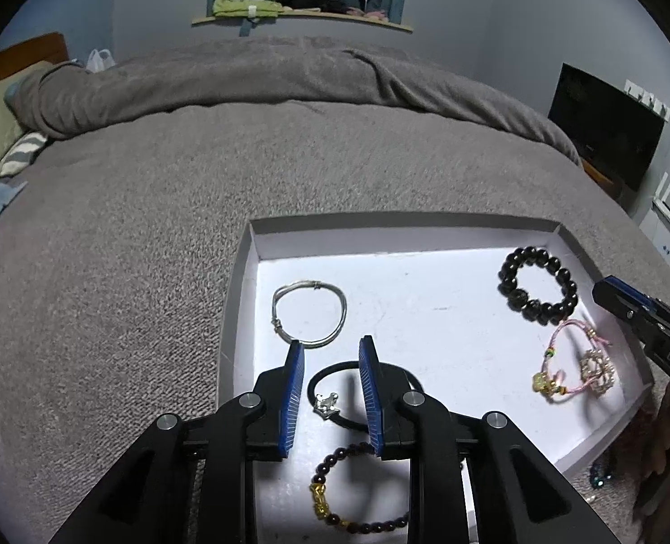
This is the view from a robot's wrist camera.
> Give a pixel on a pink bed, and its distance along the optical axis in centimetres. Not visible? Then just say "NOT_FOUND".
NOT_FOUND
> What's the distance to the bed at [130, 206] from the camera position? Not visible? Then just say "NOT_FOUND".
approximately 22.5 cm
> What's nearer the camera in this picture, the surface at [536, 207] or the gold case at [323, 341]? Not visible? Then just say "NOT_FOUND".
NOT_FOUND
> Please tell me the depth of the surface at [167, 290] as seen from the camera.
approximately 16.4 cm
